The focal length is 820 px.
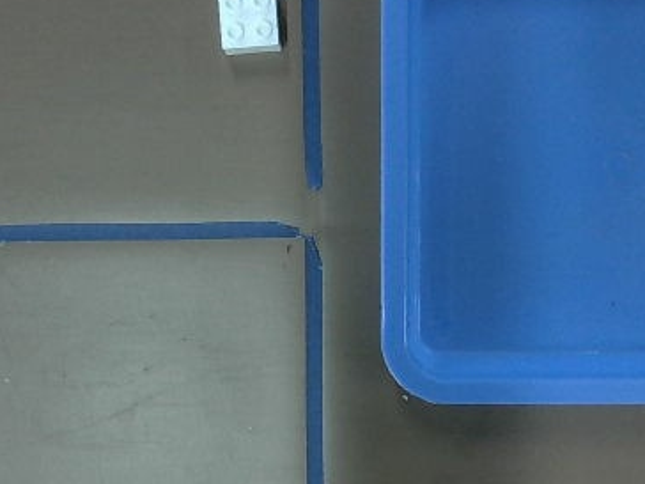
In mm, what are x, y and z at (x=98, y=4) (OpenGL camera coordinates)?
(-131, 138, -484)

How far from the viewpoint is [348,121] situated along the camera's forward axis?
0.487 metres

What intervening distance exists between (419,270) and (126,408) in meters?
0.196

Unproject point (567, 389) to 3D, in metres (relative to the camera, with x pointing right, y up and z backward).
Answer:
(0.138, -0.083, -0.463)

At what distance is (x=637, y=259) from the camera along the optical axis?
488mm

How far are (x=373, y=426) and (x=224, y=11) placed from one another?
25.8 centimetres

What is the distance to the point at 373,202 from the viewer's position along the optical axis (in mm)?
488

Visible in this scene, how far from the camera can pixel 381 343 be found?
0.460 meters

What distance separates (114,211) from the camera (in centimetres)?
48.9

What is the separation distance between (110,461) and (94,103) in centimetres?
21.6

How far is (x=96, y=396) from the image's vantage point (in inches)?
19.40

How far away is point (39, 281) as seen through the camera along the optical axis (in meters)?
0.490

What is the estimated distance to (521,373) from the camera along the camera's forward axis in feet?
1.551

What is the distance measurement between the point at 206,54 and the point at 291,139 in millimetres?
70

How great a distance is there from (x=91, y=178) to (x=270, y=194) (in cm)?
10.7

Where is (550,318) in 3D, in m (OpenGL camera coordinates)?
(0.135, -0.045, -0.490)

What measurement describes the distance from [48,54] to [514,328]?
1.047 feet

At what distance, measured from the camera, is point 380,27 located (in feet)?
1.590
